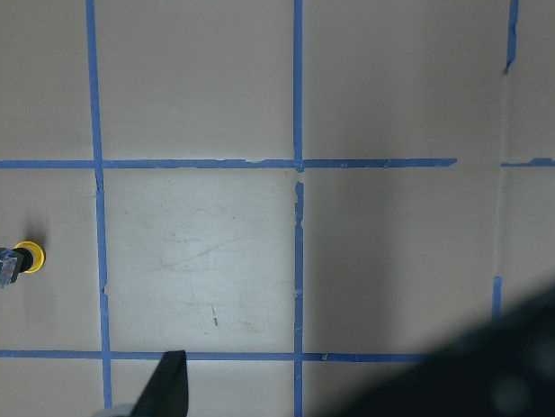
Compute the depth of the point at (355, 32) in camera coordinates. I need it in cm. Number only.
46.8

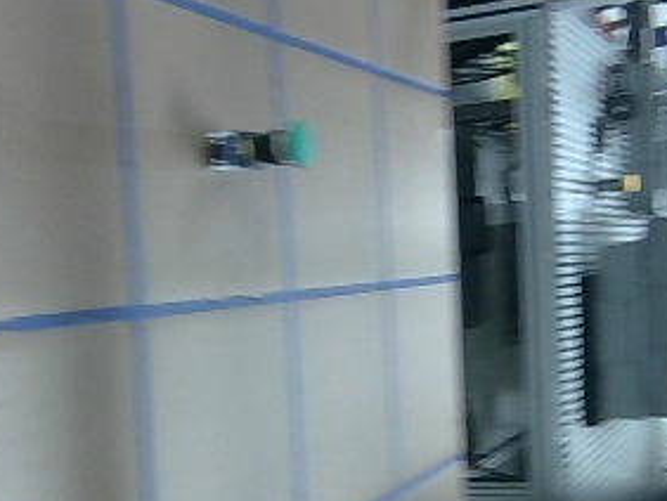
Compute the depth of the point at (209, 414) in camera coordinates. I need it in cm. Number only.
74.3

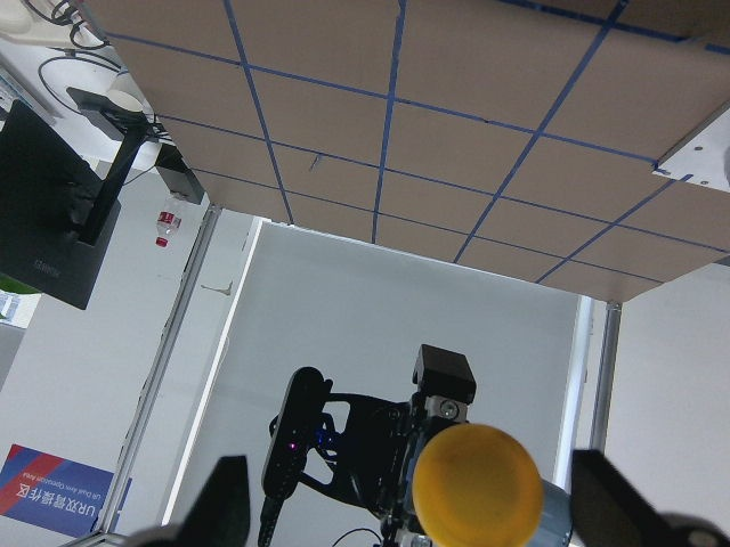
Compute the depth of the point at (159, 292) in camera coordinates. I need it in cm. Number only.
263.6

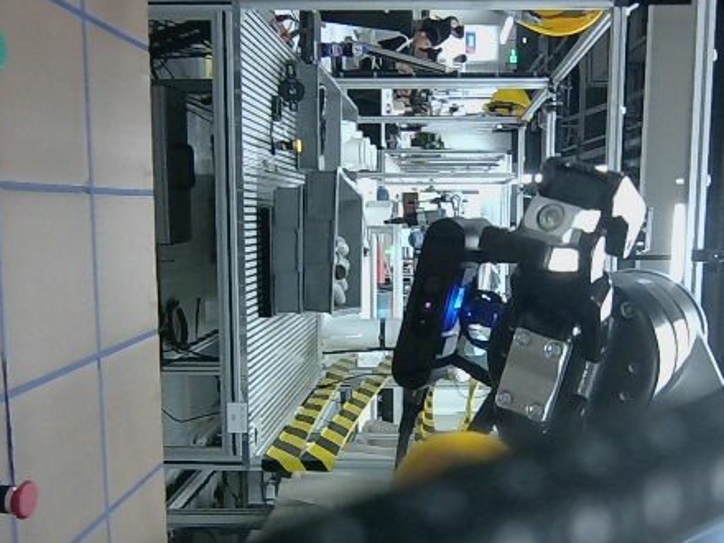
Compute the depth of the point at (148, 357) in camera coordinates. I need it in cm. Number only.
125.2

